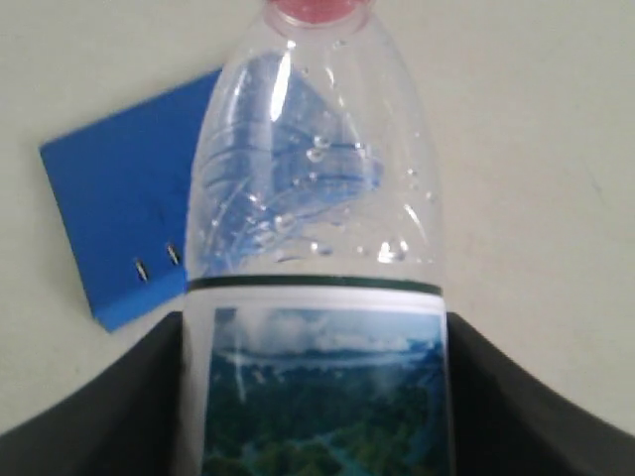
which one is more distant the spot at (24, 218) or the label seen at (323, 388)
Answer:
spot at (24, 218)
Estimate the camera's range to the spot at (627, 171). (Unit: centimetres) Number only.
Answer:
34.5
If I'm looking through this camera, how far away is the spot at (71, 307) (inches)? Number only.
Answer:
11.7
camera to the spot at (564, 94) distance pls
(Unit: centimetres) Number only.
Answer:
38.9
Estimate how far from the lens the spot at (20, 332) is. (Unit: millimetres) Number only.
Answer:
291
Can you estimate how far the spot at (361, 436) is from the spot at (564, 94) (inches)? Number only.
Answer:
15.2
